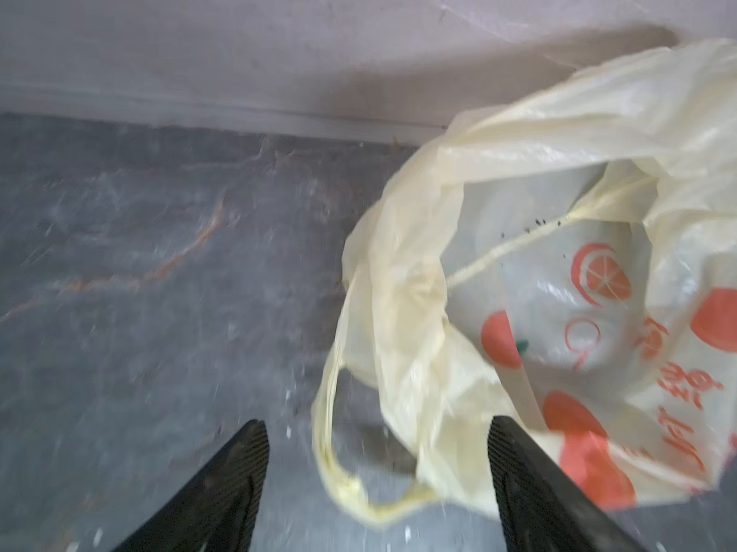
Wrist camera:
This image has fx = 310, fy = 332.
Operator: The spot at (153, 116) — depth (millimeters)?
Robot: 235 mm
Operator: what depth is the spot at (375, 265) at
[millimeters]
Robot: 162 mm
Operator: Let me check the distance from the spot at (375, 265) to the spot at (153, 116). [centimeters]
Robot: 21.1 cm
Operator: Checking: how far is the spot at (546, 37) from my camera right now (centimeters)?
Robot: 21.1 cm
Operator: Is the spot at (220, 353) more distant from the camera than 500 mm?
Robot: no
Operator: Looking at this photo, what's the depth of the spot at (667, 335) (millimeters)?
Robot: 236 mm
